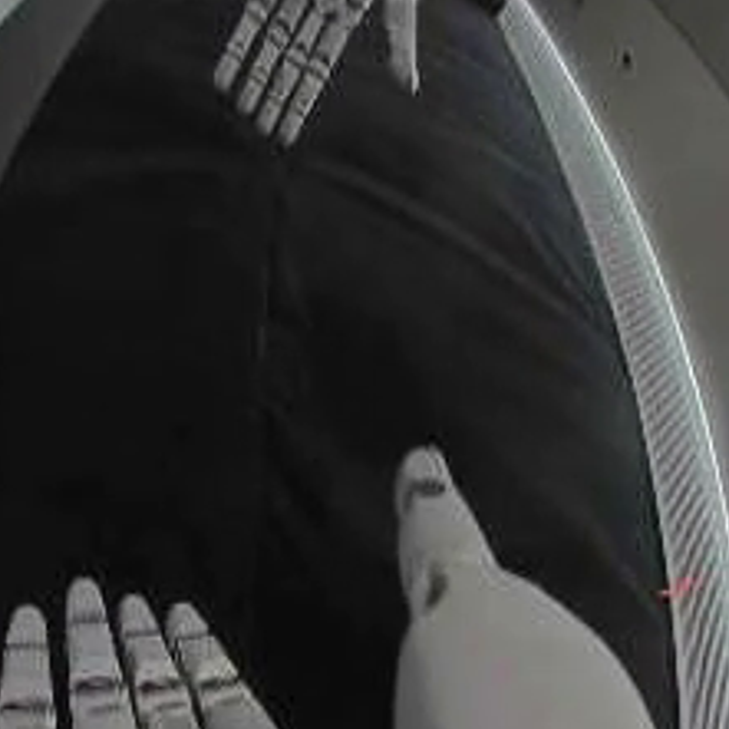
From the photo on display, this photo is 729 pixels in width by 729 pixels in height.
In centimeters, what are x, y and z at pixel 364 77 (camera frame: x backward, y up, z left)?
(-150.3, 81.0, -1.8)

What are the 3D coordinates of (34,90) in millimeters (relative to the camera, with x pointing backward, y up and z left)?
(-385, 267, 337)

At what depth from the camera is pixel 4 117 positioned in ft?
1.105

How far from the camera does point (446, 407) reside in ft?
2.879

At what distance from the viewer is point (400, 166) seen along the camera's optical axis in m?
1.266

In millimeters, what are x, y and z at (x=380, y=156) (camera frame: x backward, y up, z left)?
(-1267, 479, -54)

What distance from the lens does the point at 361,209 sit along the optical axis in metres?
1.104

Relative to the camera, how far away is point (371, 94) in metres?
1.455

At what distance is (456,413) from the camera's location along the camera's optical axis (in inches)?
34.83

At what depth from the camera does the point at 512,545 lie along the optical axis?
808 mm

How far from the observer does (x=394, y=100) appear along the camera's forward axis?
59.02 inches

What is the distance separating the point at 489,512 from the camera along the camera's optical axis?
0.820 metres
